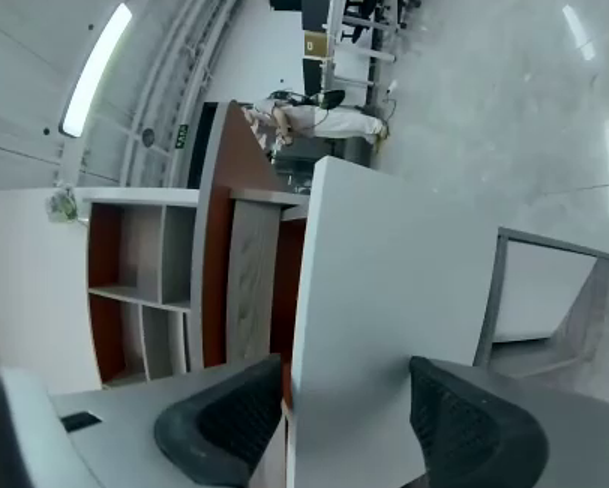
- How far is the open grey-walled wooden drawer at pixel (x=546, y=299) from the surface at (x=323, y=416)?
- 16.1 in
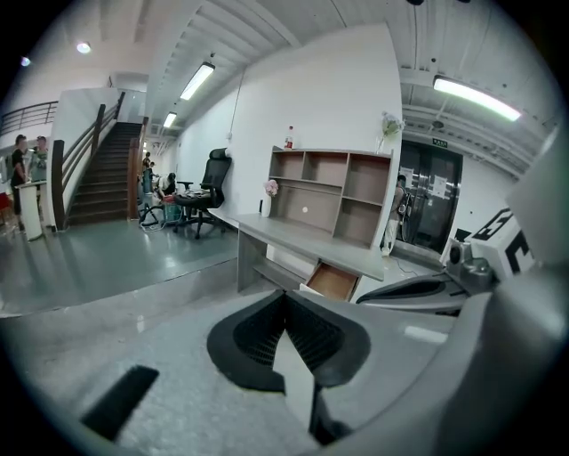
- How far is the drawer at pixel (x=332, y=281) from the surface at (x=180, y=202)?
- 71.5 in
